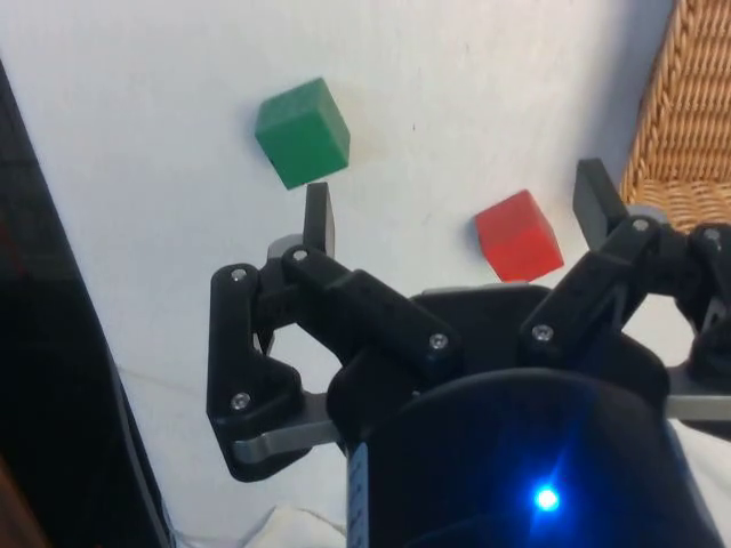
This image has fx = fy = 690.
- For this image, determine the depth of the red cube near column 519, row 235. Use m. Reply in plain English.
- I'd estimate 0.529m.
- For this image, determine the depth of pixel column 222, row 176. Use m. Reply in plain English.
- I'd estimate 0.557m.
- For this image, determine the depth of pixel column 215, row 445. Use m. Reply in plain English.
- I'd estimate 0.786m.
- For this image, determine the depth of pixel column 414, row 176. Use m. Reply in plain English.
- I'd estimate 0.554m.
